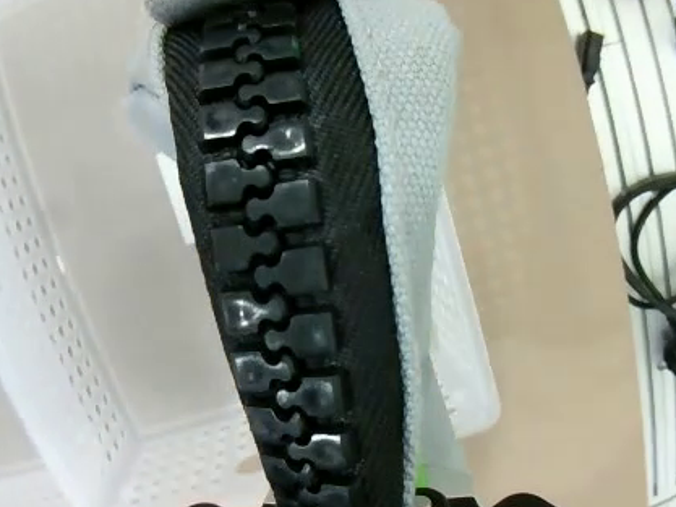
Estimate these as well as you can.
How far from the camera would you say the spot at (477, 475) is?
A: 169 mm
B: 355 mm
B
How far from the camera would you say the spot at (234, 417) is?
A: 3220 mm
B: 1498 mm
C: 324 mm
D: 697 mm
C
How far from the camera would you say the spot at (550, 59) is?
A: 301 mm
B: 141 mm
A
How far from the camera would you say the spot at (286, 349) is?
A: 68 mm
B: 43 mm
A
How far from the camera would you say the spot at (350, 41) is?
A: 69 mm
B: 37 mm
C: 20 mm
A
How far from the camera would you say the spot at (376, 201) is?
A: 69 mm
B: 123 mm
A
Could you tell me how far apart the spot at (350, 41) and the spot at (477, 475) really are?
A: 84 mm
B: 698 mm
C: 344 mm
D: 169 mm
C
